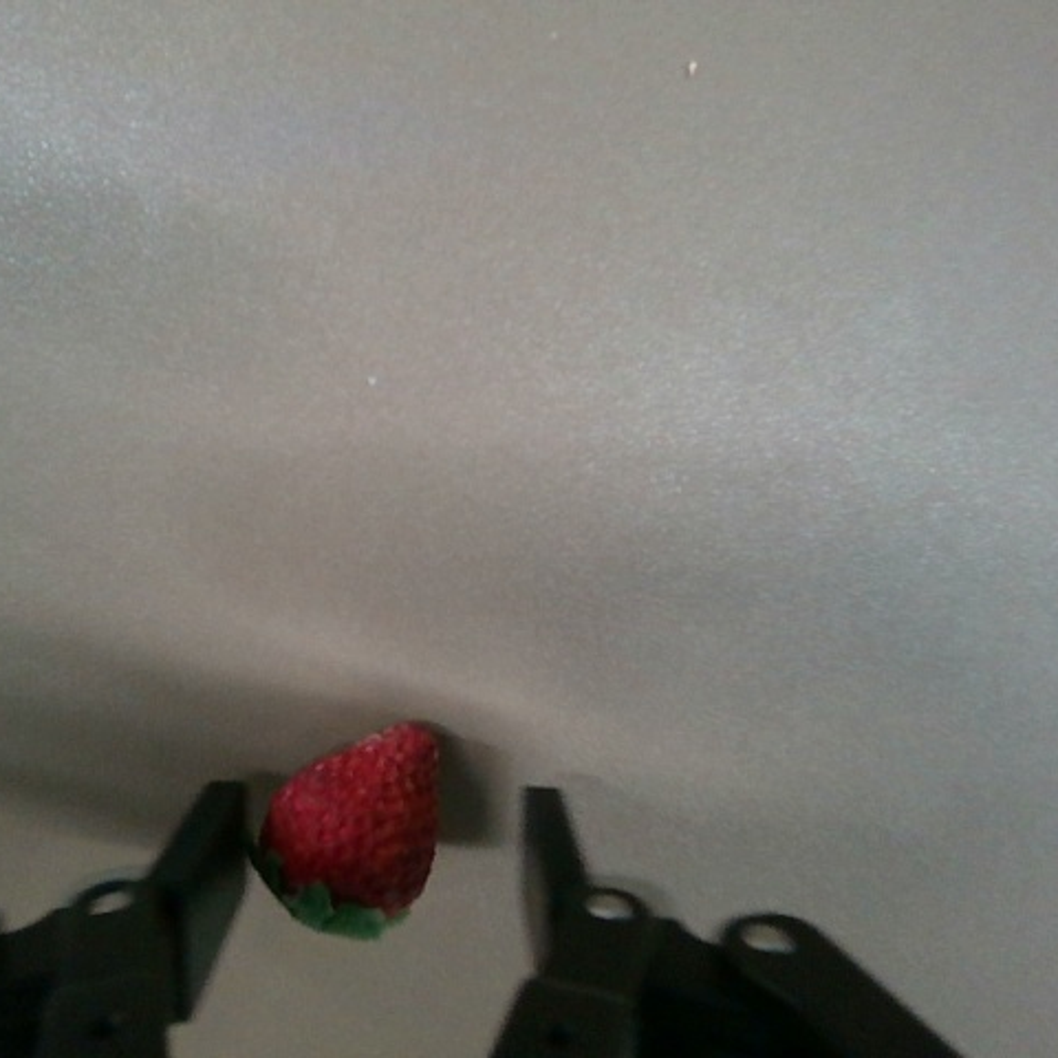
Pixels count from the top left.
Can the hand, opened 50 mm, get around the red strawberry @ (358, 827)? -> yes
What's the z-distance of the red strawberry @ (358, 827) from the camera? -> 14.0 cm
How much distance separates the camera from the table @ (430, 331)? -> 14.5 cm
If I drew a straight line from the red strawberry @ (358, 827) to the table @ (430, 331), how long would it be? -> 8.4 cm
